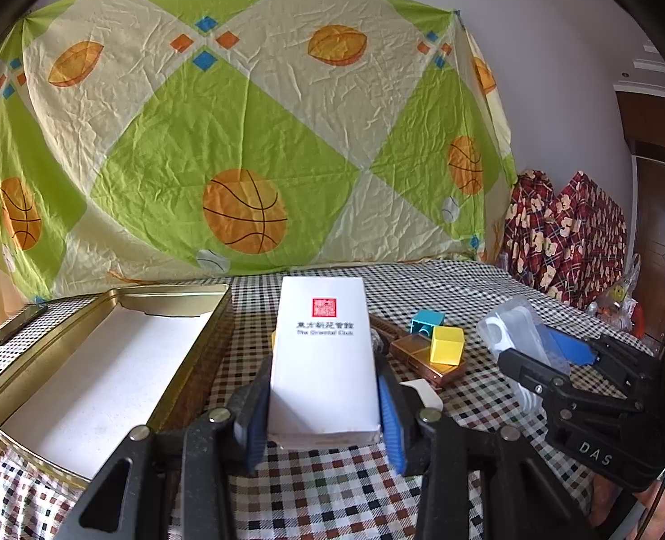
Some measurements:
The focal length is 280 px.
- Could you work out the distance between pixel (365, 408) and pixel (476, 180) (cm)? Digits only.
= 72.0
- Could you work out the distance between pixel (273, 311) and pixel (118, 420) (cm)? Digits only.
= 25.4
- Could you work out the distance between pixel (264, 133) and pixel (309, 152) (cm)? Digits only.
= 9.2
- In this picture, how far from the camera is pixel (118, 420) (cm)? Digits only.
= 14.0
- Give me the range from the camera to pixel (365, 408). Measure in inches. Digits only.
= 3.5
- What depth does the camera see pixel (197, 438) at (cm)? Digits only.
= 6.0
